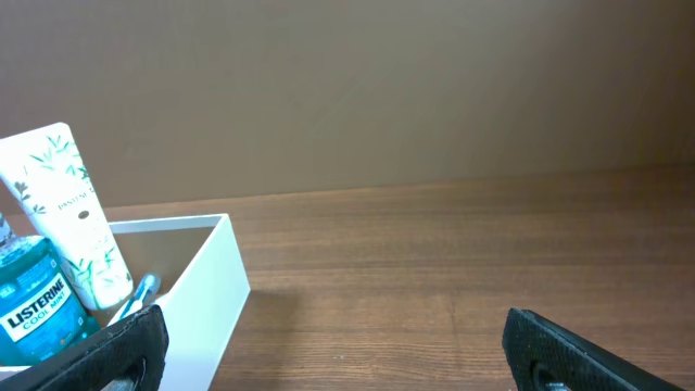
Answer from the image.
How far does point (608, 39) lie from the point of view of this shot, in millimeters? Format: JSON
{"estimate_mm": 491}
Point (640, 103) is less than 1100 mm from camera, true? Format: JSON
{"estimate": true}
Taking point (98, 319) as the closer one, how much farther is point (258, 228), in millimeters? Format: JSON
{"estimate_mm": 171}
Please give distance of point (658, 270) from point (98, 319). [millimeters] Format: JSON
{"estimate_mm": 586}
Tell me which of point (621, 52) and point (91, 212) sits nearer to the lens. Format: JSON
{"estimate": "point (91, 212)"}
